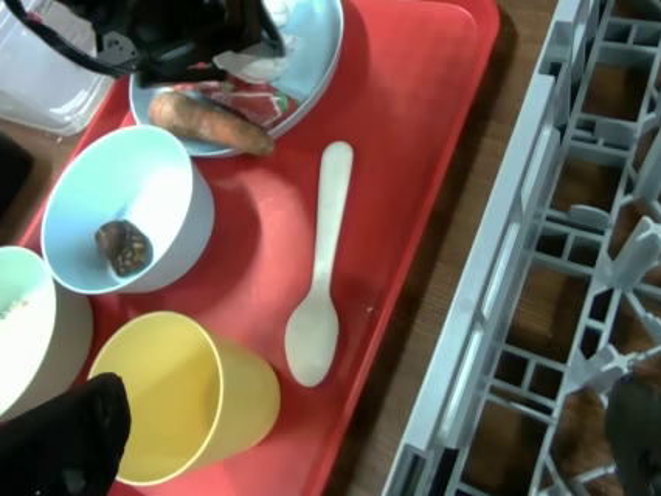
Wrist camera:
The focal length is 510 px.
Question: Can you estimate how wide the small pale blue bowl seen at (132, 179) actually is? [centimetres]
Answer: 11.5cm

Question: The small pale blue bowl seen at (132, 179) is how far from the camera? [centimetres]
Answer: 36.7cm

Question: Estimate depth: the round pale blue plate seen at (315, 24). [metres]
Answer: 0.391m

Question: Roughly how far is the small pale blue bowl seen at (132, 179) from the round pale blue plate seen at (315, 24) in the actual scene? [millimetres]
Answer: 181mm

